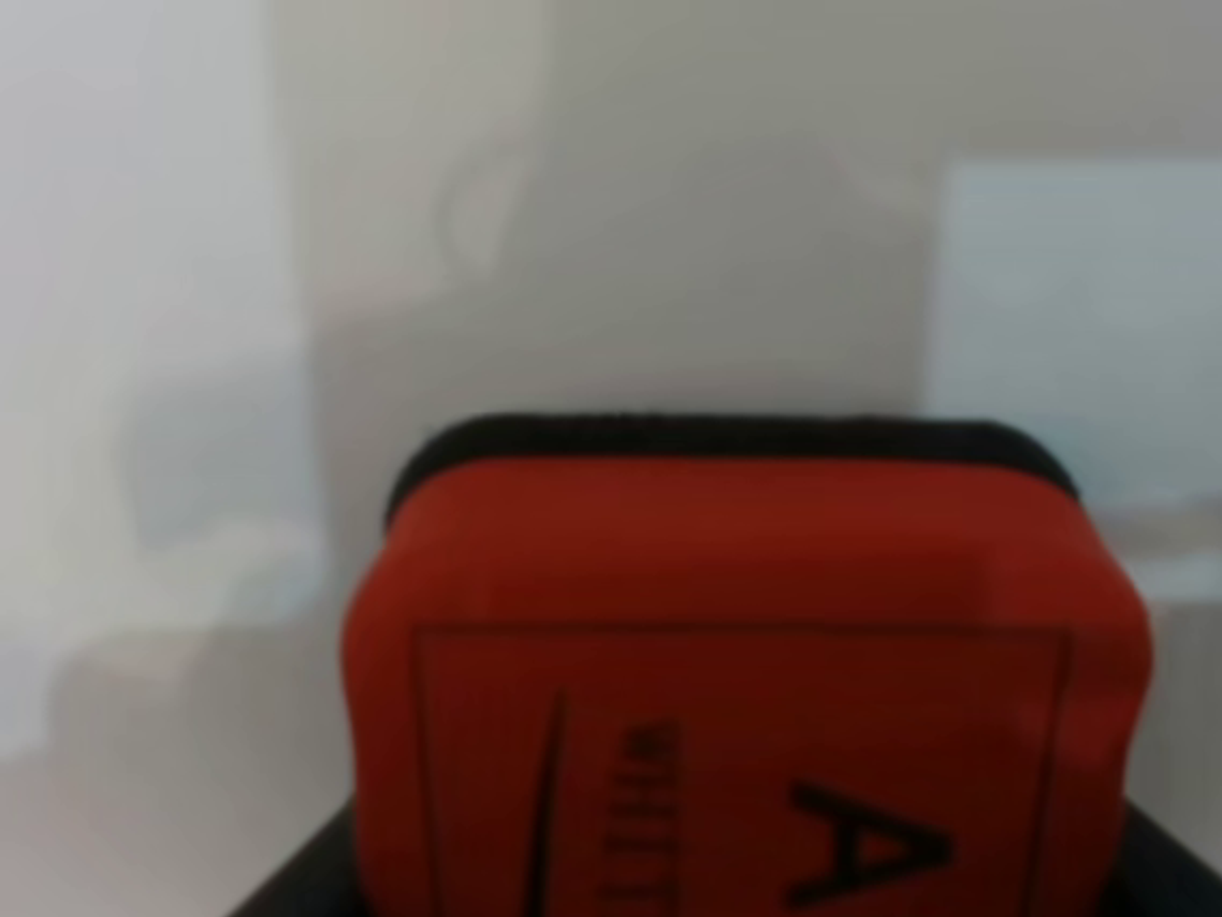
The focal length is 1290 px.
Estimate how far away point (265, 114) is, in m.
0.097
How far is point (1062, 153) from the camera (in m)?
0.101
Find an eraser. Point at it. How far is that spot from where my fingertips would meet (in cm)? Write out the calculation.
Where the fingertips would meet: at (733, 856), depth ≈ 12.0 cm
Eraser: at (742, 797), depth ≈ 9.3 cm
Ahead = object depth - fingertip depth = 9.3 - 12.0 = -2.7 cm
Right of the fingertips ≈ 0.0 cm
Down from the fingertips ≈ -1.1 cm
Distance = √(ahead² + right² + down²) = √((-2.7)² + 0.0² + (-1.1)²) = 2.9 cm
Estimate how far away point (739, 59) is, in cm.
9.7
